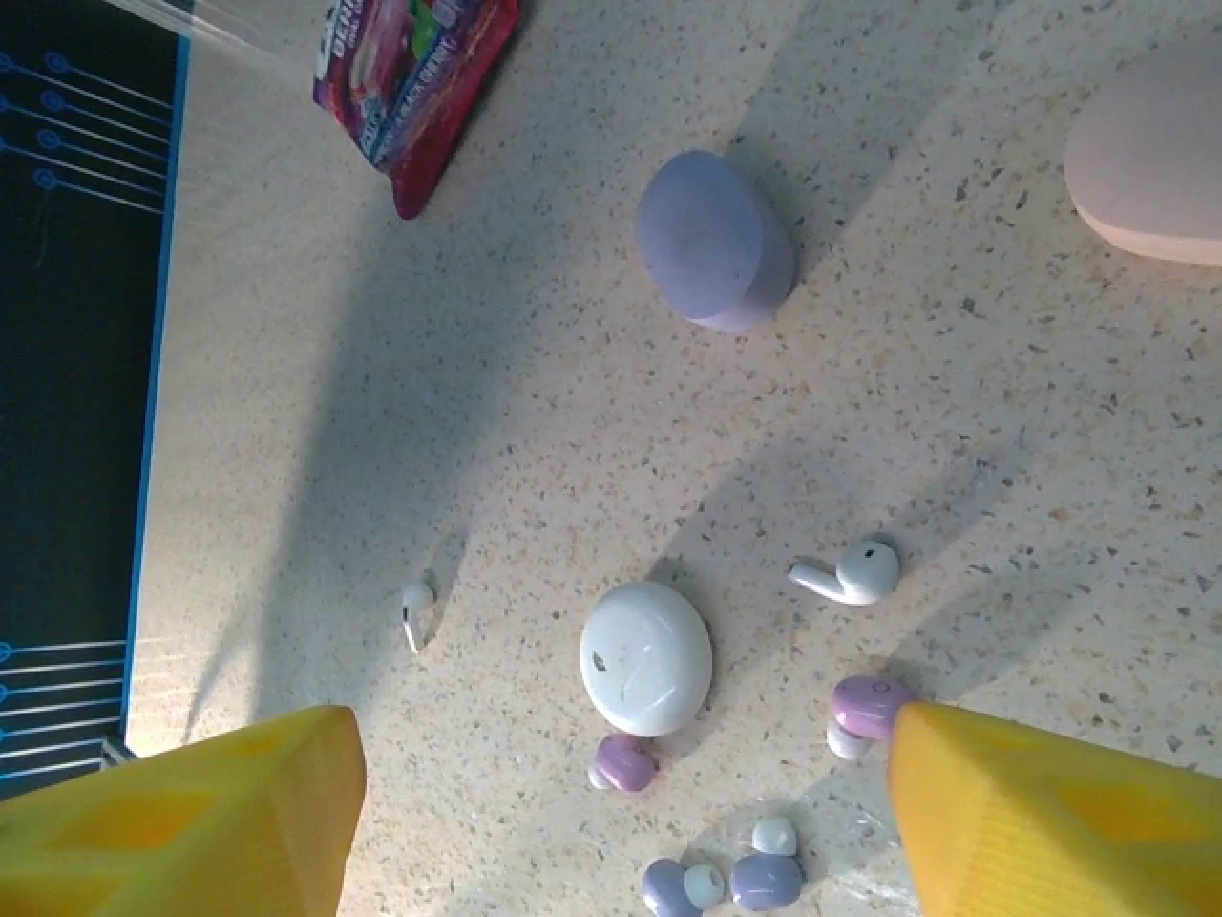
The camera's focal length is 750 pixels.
<question>How many centimetres is the lilac bud from the camera along each axis? The axes are x right, y forward, z up; give signed x, y, z.</question>
<answer>0.4, 24.8, -9.8</answer>
<question>Where is the snack packet located with respect to the camera? Answer as x, y, z in centimetres, with axes x right, y forward, z up.</question>
<answer>-9.3, 34.2, 17.9</answer>
<question>What is the position of the earbuds in centimetres, measured from the camera along the axes x right, y forward, z up?</question>
<answer>3.5, 21.5, -12.0</answer>
<question>Where would the white earbud be in the camera's coordinate system (x right, y forward, z up)? Give x, y, z in centimetres.</question>
<answer>6.2, 20.0, -2.9</answer>
